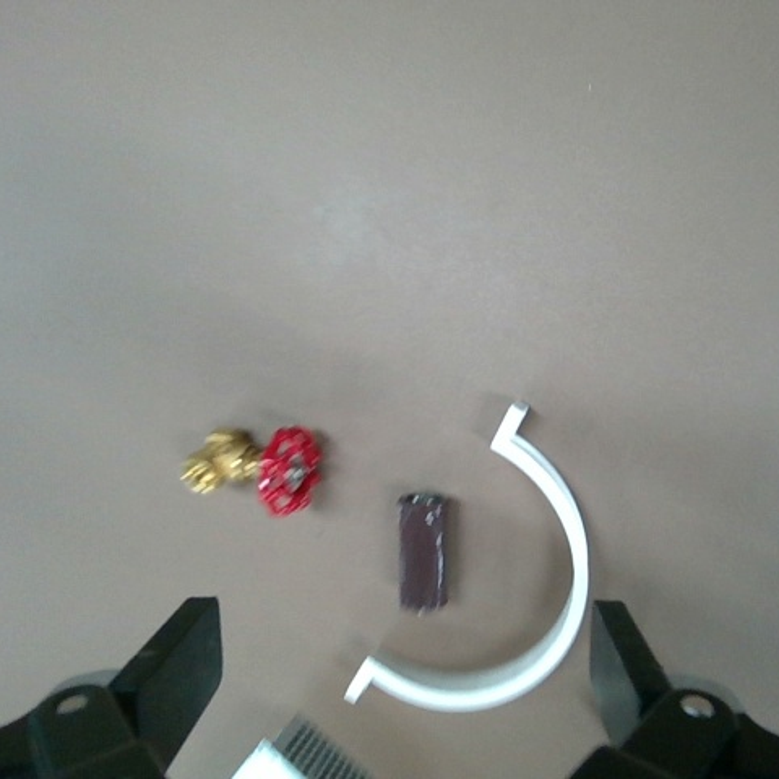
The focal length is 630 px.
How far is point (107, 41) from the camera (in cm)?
39.3
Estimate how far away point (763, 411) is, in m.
0.327
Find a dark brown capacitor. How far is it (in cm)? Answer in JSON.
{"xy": [424, 512], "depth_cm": 35.0}
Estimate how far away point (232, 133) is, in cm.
38.0
